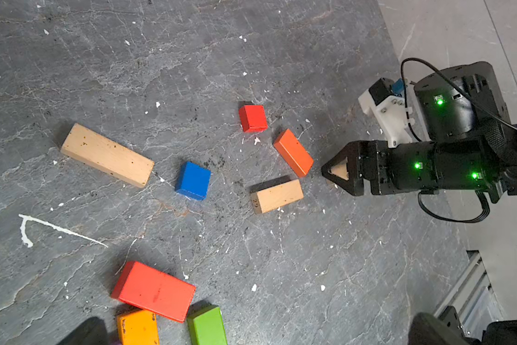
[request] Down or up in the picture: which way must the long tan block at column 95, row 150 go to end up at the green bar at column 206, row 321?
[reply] down
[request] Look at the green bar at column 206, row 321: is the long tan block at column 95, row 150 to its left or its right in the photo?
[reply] left
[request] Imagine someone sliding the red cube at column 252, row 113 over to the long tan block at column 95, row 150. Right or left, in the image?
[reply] left
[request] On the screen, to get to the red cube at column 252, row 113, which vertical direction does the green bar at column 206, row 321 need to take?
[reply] up
